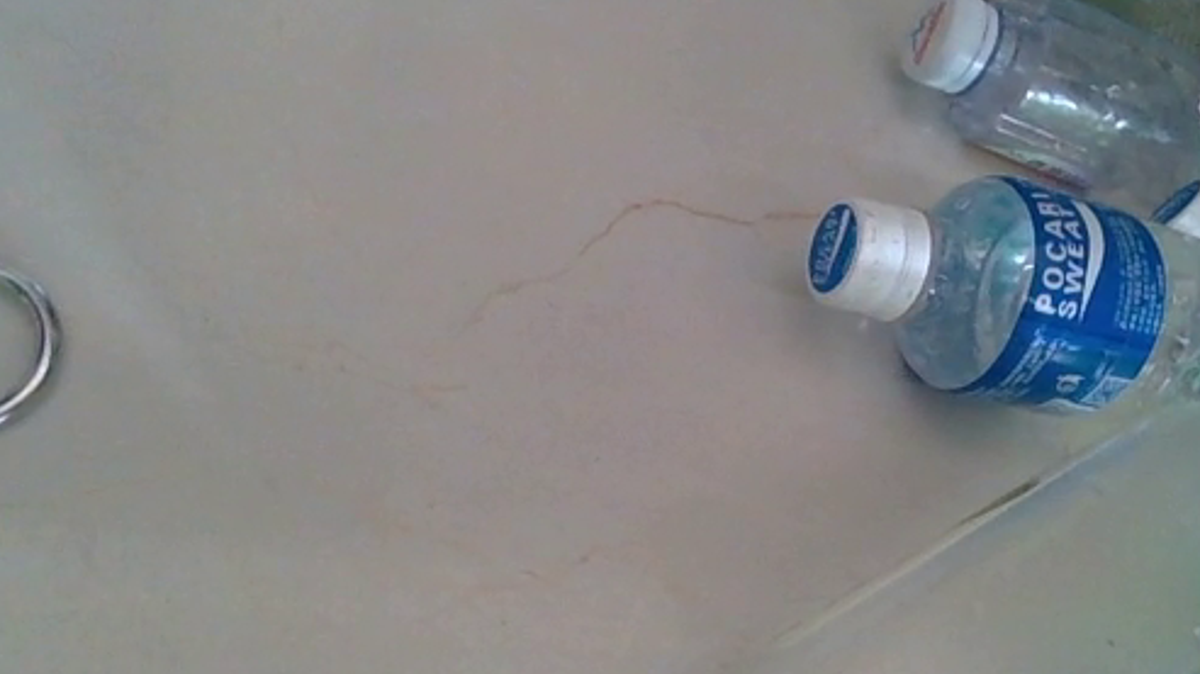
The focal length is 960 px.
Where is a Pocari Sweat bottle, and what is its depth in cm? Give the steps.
Pixel: (1030, 295)
Opposite edges: (1046, 407), (1084, 203)
Size in pixels = √((1084 - 1046)² + (407 - 203)²) = 208 px
True size ≈ 5.6 cm
Depth = focal length · true size / size in pixels = 960 · 5.6 / 208 = 25.8 cm
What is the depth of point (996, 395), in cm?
26.4
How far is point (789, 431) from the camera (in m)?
0.263
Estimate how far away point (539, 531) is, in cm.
22.1
